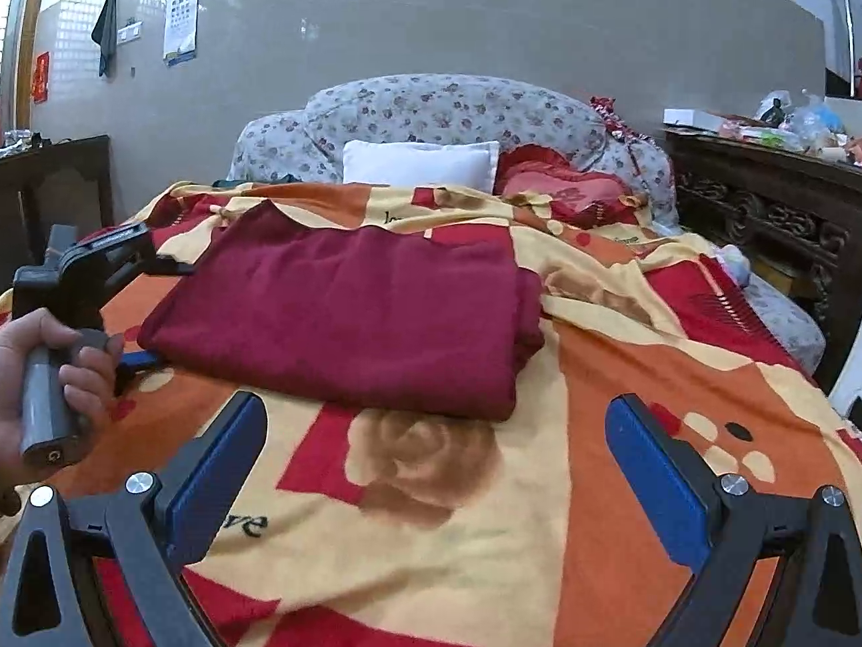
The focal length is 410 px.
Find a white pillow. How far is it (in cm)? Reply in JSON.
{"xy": [405, 163], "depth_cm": 99.9}
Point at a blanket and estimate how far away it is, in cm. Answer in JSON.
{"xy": [379, 545], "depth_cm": 18.5}
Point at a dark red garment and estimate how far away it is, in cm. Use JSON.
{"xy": [364, 317], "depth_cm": 36.7}
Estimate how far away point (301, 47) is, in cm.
126.8
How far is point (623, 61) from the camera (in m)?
1.239
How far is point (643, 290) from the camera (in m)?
0.541
